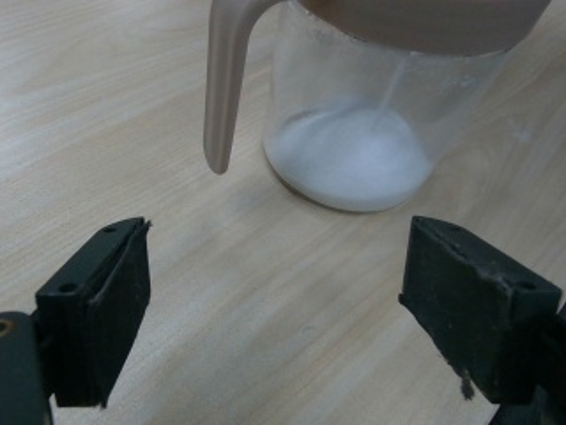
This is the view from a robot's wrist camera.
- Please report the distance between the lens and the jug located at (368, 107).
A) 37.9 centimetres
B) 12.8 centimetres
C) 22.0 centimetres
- B) 12.8 centimetres
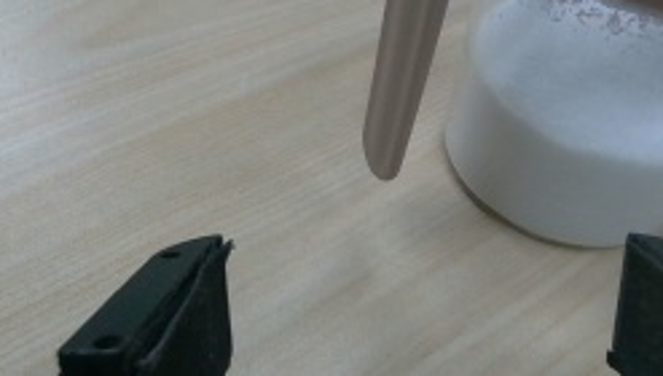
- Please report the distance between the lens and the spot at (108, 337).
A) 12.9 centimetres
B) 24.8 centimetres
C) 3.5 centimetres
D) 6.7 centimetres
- D) 6.7 centimetres
